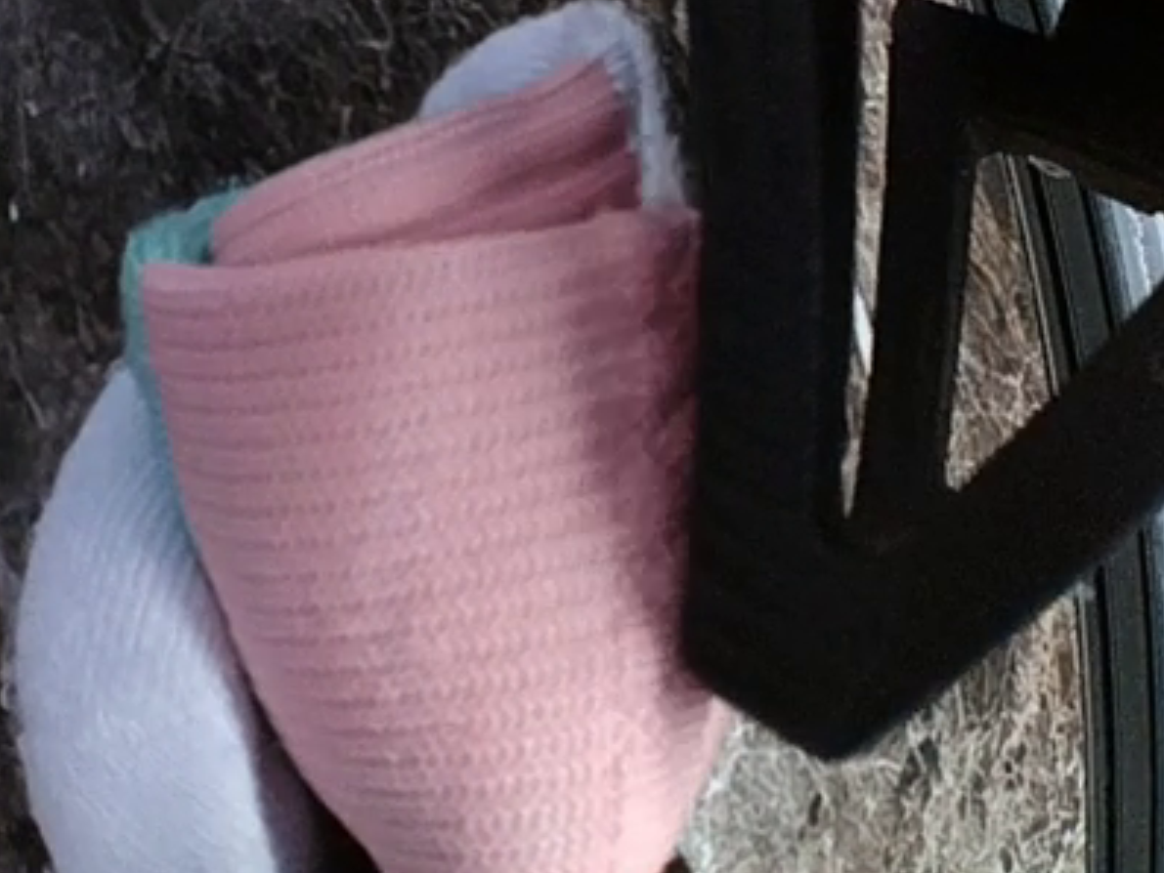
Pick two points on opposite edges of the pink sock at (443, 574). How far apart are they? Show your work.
Actual span ≈ 3.4 cm
Edge pixels: (239, 646), (685, 490)
Span in the image = sqrt((685 - 239)^2 + (646 - 490)^2) = 472 px
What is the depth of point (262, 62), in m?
0.115
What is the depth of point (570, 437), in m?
0.068
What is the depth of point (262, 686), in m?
0.069
